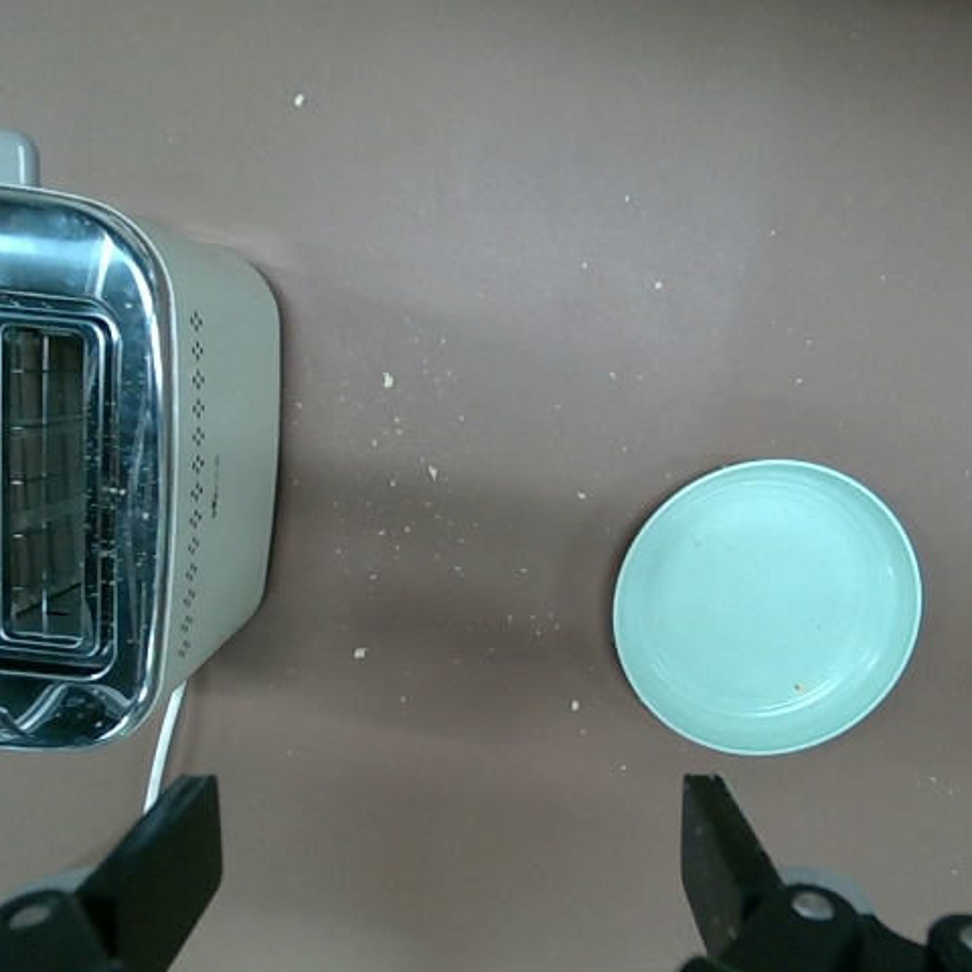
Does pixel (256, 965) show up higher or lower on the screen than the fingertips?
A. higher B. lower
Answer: B
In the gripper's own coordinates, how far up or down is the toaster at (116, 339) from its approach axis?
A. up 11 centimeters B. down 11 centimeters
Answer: A
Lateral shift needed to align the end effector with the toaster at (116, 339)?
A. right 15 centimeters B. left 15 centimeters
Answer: B
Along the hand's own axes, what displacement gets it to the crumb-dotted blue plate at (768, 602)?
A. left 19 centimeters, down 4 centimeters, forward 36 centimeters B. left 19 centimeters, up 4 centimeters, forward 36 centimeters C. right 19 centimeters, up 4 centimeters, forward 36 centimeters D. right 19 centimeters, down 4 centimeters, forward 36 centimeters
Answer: D
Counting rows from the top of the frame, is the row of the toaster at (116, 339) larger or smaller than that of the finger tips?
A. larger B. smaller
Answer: B
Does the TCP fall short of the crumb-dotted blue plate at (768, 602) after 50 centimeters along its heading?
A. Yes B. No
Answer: B
